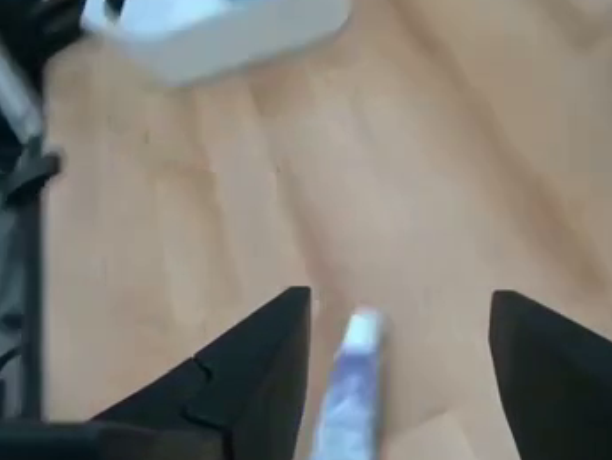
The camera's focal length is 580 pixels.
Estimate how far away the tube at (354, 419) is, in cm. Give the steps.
Real span ≈ 3.1 cm
Opposite edges: (319, 416), (382, 422)
Apparent span = √((382 - 319)² + (422 - 416)²) = 63 px
Depth = focal length · real span / apparent span = 580 · 3.1 / 63 = 28.5 cm
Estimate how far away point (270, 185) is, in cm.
38.7
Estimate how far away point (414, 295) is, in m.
0.31
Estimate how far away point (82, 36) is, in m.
0.59
